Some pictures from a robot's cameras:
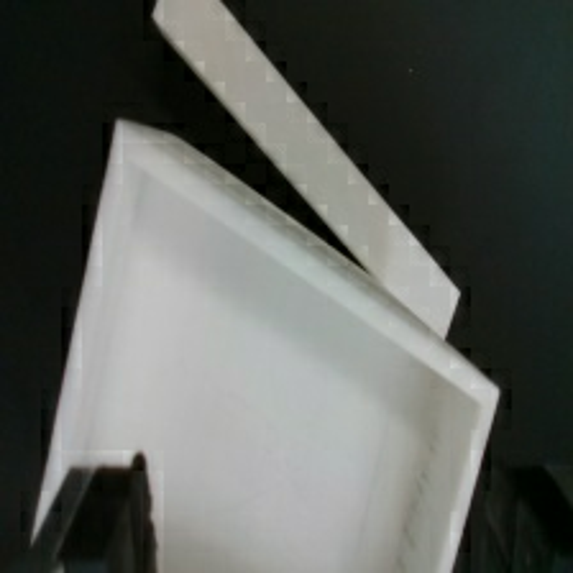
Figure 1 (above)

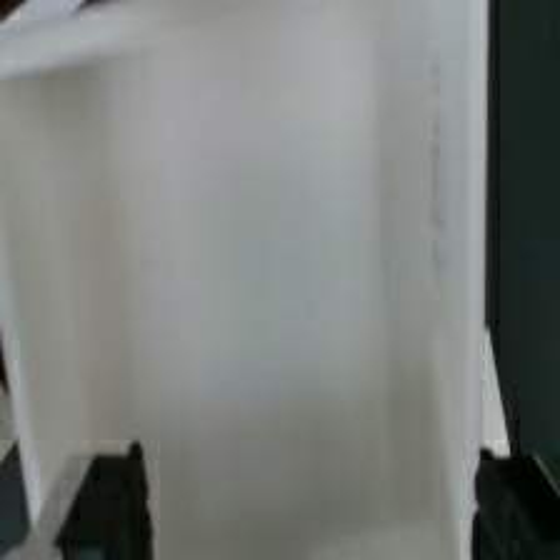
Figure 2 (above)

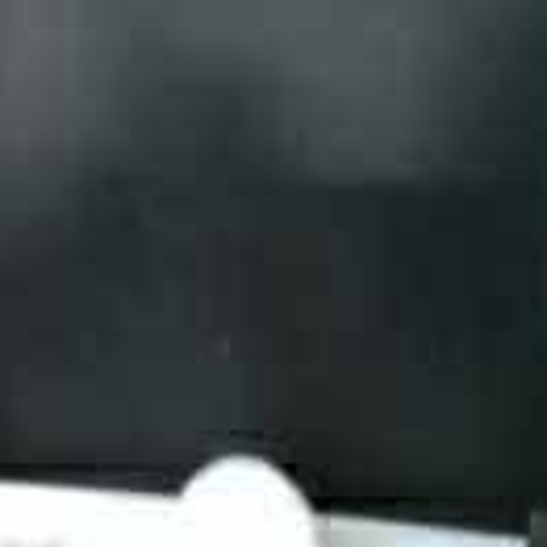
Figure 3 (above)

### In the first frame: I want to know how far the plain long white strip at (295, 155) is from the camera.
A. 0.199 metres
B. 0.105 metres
A

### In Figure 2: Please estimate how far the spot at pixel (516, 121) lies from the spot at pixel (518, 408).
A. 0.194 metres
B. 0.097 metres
B

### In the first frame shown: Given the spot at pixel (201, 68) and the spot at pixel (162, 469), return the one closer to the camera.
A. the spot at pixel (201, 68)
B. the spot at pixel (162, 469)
B

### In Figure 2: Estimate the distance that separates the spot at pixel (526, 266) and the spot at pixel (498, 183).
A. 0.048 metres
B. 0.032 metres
B

